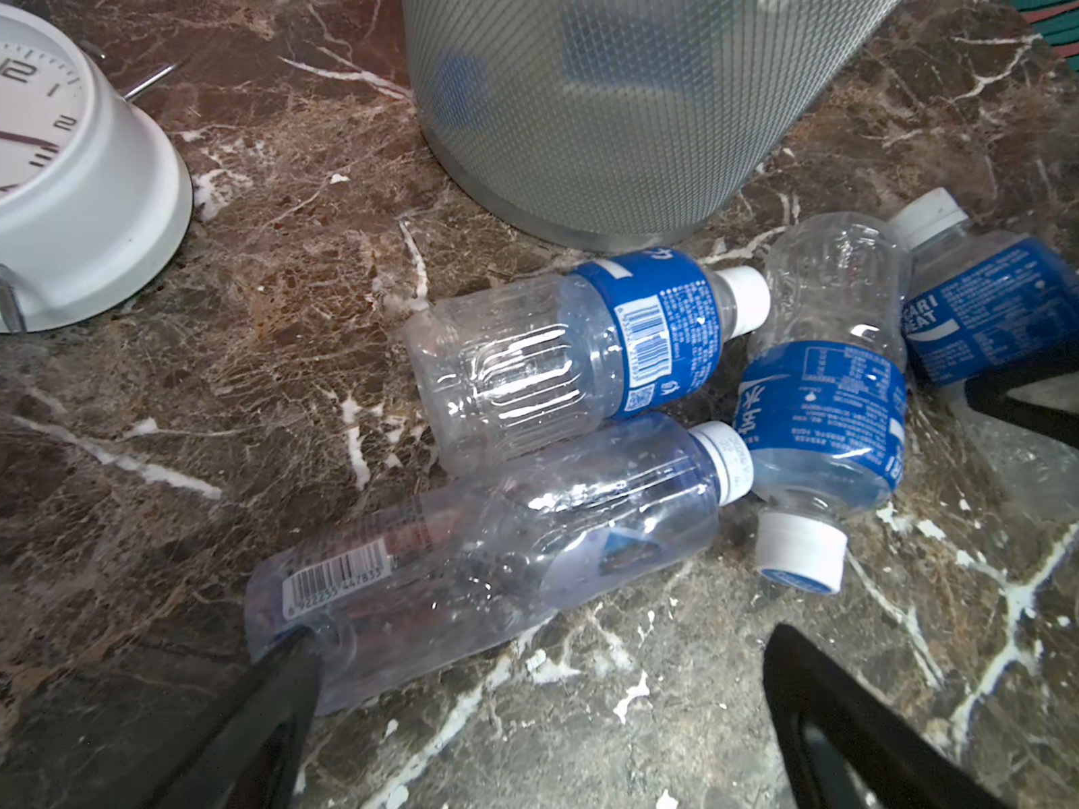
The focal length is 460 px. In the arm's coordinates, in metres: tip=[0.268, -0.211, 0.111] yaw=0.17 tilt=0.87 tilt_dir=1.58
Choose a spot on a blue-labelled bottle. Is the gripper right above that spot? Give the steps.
Blue-labelled bottle: pixel (823, 389)
Spot straight below the gripper: (502, 631)
Offset right in the picture ≈ 0.123 m
Offset up in the picture ≈ 0.077 m
Picture right, in the arm's axes = (cos(yaw), sin(yaw)) = (cos(0.17), sin(0.17)) = (0.986, 0.169)
Picture up, in the arm's axes = (-sin(yaw), cos(yaw)) = (-0.169, 0.986)
Move = offset right * picture right + offset up * picture up = 0.123 * (0.986, 0.169) + 0.077 * (-0.169, 0.986) = (0.108, 0.097) m
Target = tip + move = (0.268, -0.211) + (0.108, 0.097) = (0.376, -0.114) m
Distance to move = sqrt(0.108^2 + 0.097^2) = 0.145 m
Lined up (within 0.02 m)? 0.145 >= 0.02, so no
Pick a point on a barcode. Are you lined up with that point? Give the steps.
Barcode: pixel (648, 344)
Spot straight below the gripper: (502, 631)
Offset right in the picture ≈ 0.051 m
Offset up in the picture ≈ 0.091 m
Picture right, in the arm's axes = (cos(yaw), sin(yaw)) = (cos(0.17), sin(0.17)) = (0.986, 0.169)
Picture up, in the arm's axes = (-sin(yaw), cos(yaw)) = (-0.169, 0.986)
Move = offset right * picture right + offset up * picture up = 0.051 * (0.986, 0.169) + 0.091 * (-0.169, 0.986) = (0.035, 0.098) m
Target = tip + move = (0.268, -0.211) + (0.035, 0.098) = (0.303, -0.113) m
Distance to move = sqrt(0.035^2 + 0.098^2) = 0.104 m
Lined up (within 0.02 m)? 0.104 >= 0.02, so no
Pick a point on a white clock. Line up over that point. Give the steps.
White clock: pixel (46, 178)
Spot straight below the gripper: (502, 631)
Offset right in the picture ≈ -0.162 m
Offset up in the picture ≈ 0.136 m
Picture right, in the arm's axes = (cos(yaw), sin(yaw)) = (cos(0.17), sin(0.17)) = (0.986, 0.169)
Picture up, in the arm's axes = (-sin(yaw), cos(yaw)) = (-0.169, 0.986)
Move = offset right * picture right + offset up * picture up = -0.162 * (0.986, 0.169) + 0.136 * (-0.169, 0.986) = (-0.183, 0.107) m
Target = tip + move = (0.268, -0.211) + (-0.183, 0.107) = (0.085, -0.104) m
Distance to move = sqrt((-0.183)^2 + 0.107^2) = 0.212 m
Lined up before moving (within 0.02 m)? 0.212 >= 0.02, so no
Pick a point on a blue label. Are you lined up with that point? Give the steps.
Blue label: pixel (1017, 305)
Spot straight below the gripper: (502, 631)
Offset right in the picture ≈ 0.231 m
Offset up in the picture ≈ 0.121 m
Picture right, in the arm's axes = (cos(yaw), sin(yaw)) = (cos(0.17), sin(0.17)) = (0.986, 0.169)
Picture up, in the arm's axes = (-sin(yaw), cos(yaw)) = (-0.169, 0.986)
Move = offset right * picture right + offset up * picture up = 0.231 * (0.986, 0.169) + 0.121 * (-0.169, 0.986) = (0.207, 0.158) m
Target = tip + move = (0.268, -0.211) + (0.207, 0.158) = (0.475, -0.053) m
Distance to move = sqrt(0.207^2 + 0.158^2) = 0.260 m
Lined up (within 0.02 m)? 0.260 >= 0.02, so no
